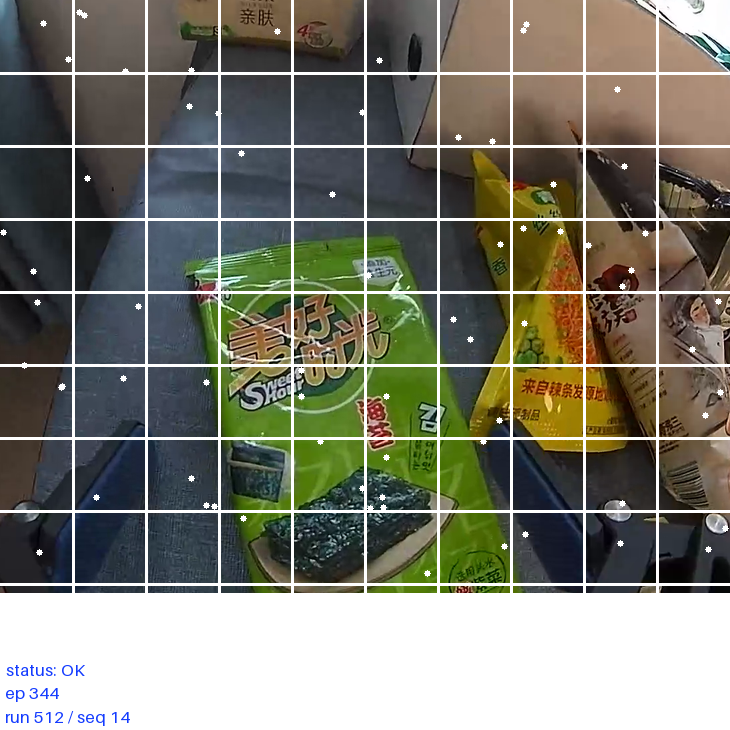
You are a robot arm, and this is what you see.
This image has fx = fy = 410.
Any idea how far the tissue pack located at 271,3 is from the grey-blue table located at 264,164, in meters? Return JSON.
{"estimate_m": 0.145}

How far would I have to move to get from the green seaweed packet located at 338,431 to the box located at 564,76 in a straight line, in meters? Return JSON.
{"estimate_m": 0.171}

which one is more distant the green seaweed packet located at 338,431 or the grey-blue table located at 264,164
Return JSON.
{"estimate": "grey-blue table"}

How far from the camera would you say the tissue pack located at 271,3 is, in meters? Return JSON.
{"estimate_m": 0.223}

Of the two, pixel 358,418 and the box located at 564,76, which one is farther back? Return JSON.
{"estimate": "box located at 564,76"}

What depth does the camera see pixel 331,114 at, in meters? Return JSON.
{"estimate_m": 0.215}

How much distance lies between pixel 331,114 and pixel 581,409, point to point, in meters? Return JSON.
{"estimate_m": 0.192}

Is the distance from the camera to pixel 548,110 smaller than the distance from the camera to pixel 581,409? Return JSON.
{"estimate": false}

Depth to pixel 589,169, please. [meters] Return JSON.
{"estimate_m": 0.138}

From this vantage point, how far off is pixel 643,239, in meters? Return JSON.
{"estimate_m": 0.126}

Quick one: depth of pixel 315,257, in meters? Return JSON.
{"estimate_m": 0.139}

